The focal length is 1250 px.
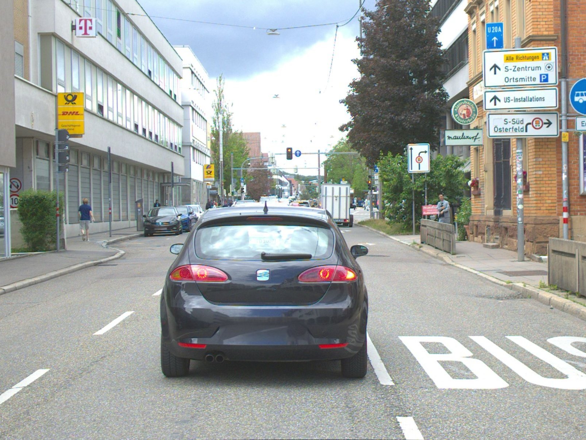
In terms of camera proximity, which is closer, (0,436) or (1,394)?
(0,436)

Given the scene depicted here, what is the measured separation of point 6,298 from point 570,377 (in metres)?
13.2

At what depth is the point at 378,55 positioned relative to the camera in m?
69.0

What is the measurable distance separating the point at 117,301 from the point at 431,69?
3995 centimetres

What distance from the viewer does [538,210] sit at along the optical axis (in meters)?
31.3

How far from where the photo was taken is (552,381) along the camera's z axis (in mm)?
10973

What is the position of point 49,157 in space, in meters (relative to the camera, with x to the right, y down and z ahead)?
(-9.59, -2.42, 49.53)

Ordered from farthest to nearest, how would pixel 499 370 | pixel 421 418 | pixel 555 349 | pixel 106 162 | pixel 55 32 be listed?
pixel 106 162 → pixel 55 32 → pixel 555 349 → pixel 499 370 → pixel 421 418

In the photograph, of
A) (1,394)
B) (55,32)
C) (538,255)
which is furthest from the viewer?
(55,32)

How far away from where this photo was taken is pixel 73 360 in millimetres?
12518

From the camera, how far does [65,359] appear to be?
12.7 metres

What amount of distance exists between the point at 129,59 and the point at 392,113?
1550cm

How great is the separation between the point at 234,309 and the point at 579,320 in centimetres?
803

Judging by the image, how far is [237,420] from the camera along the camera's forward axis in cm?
883

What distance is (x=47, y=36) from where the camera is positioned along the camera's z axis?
48.9m

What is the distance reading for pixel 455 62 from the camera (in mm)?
59469

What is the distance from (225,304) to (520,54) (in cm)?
2131

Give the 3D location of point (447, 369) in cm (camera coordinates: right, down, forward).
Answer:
(144, 138, 1170)

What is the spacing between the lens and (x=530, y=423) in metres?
8.73

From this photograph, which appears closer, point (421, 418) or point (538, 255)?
point (421, 418)

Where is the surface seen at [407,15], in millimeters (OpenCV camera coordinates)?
(5338, -9467, 58368)

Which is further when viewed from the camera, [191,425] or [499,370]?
[499,370]

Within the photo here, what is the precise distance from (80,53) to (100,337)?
3944 cm
